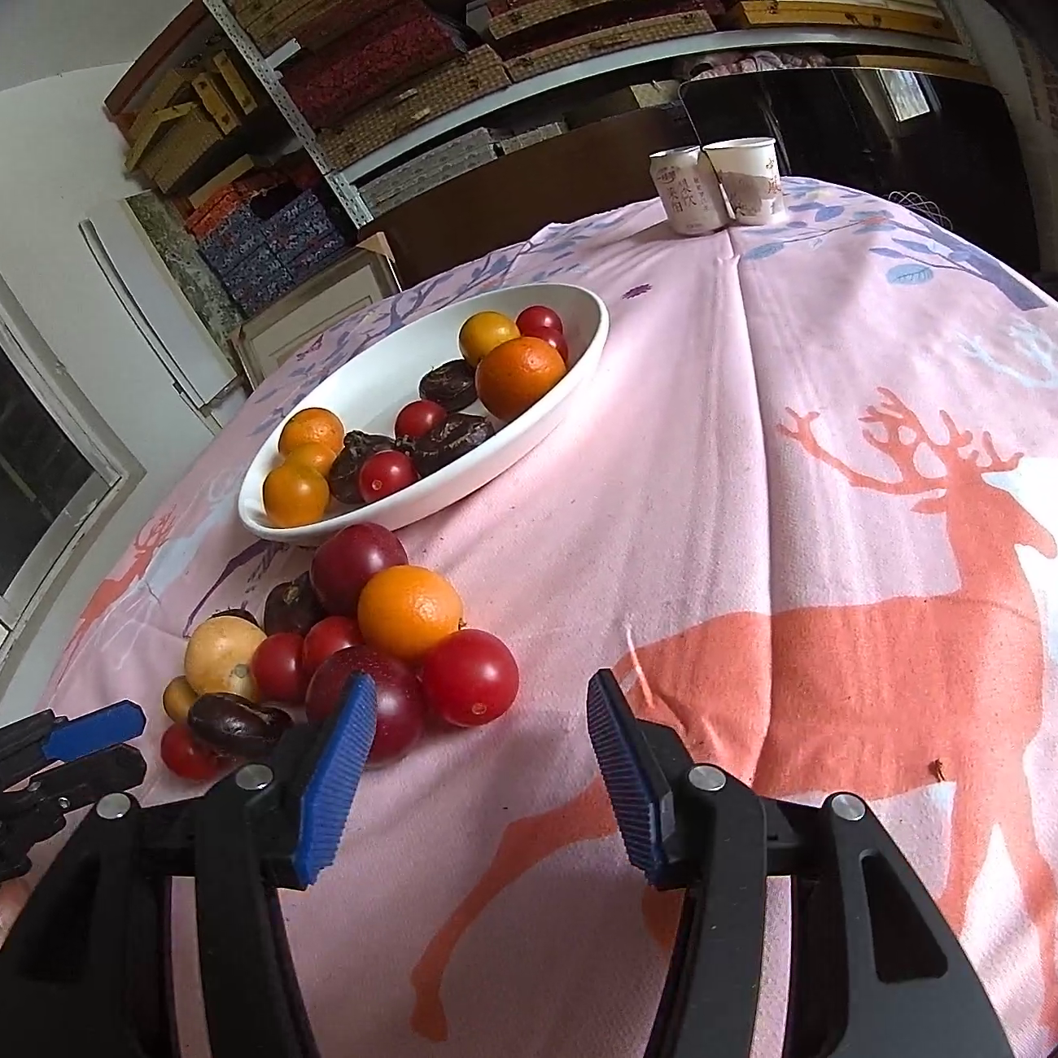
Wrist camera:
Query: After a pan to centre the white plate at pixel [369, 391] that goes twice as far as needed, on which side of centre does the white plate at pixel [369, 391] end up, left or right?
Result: right
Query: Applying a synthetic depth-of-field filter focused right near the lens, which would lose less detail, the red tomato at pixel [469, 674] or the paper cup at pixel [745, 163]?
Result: the red tomato
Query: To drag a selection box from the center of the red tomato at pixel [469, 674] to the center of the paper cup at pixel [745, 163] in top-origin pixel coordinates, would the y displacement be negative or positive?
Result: negative
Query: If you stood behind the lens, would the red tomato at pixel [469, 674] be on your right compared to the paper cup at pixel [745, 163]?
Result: no
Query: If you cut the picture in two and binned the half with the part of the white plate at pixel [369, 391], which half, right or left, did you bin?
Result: left
